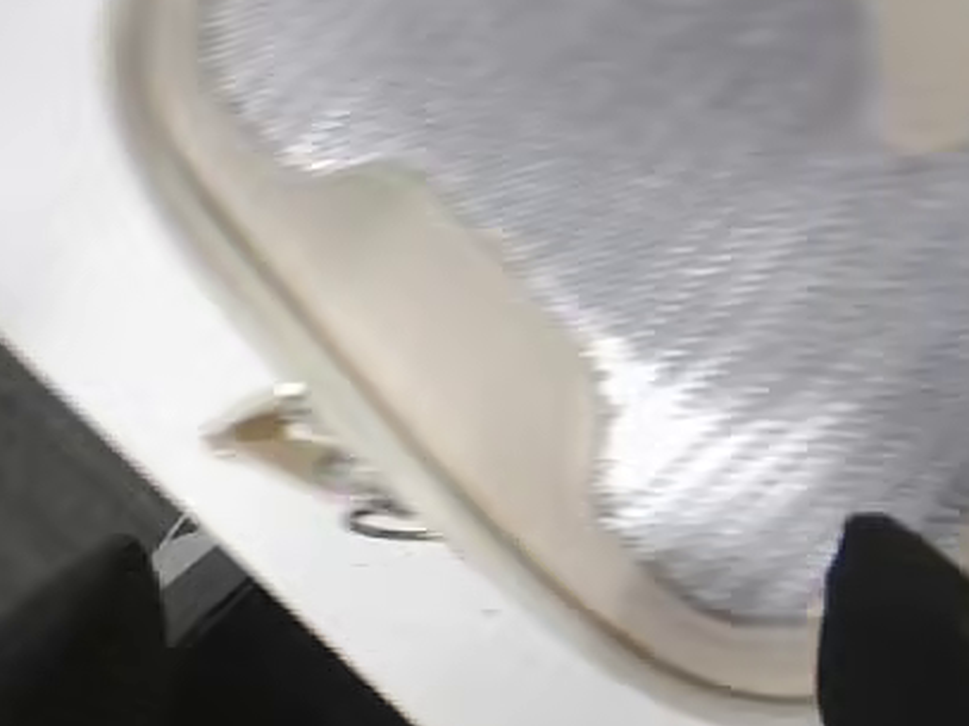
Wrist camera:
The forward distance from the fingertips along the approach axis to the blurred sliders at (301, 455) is 17.3 centimetres.
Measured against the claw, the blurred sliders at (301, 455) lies left.
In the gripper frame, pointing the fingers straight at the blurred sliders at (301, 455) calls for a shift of 4.8 centimetres left and 7.3 centimetres down.
